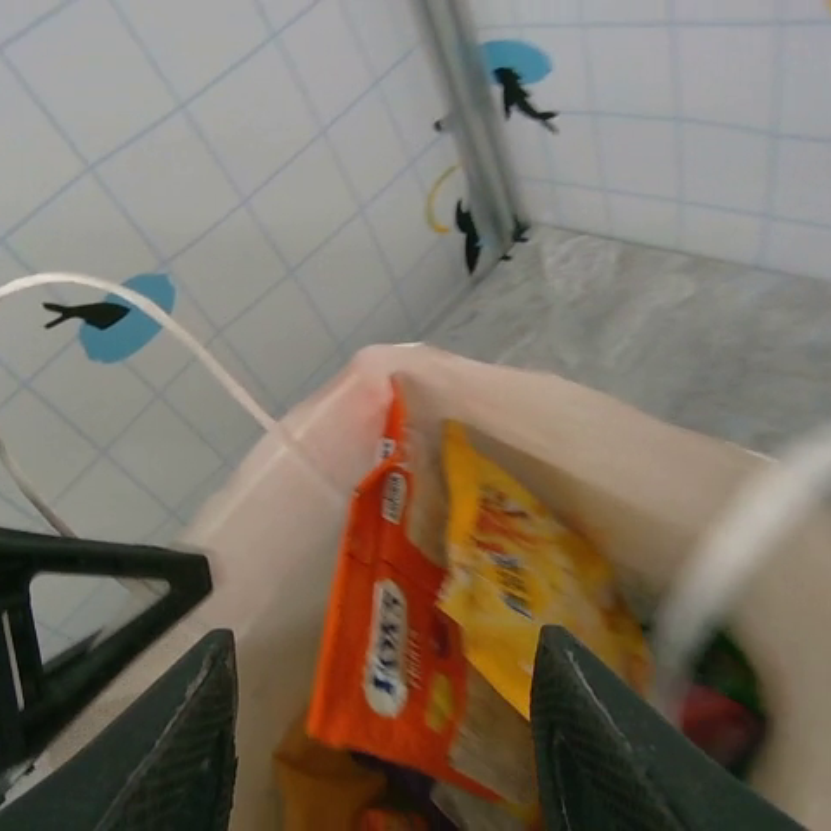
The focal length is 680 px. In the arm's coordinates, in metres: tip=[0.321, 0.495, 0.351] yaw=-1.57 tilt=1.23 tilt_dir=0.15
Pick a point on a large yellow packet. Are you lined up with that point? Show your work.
Large yellow packet: at (525, 572)
Going straight down, the gripper lands: below the picture
Offset right in the picture ≈ 0.003 m
Offset up in the picture ≈ 0.073 m
Picture right, in the arm's axes = (cos(yaw), sin(yaw)) = (cos(-1.57), sin(-1.57)) = (0.001, -1.000)
Picture up, in the arm's axes = (-sin(yaw), cos(yaw)) = (1.000, 0.001)
Move = offset right * picture right + offset up * picture up = 0.003 * (0.001, -1.000) + 0.073 * (1.000, 0.001) = (0.073, -0.003) m
New position = tip + move = (0.321, 0.495) + (0.073, -0.003) = (0.394, 0.492) m
Length of the move = sqrt(0.073^2 + (-0.003)^2) = 0.073 m
Lined up (within 0.02 m)? 0.073 >= 0.02, so no
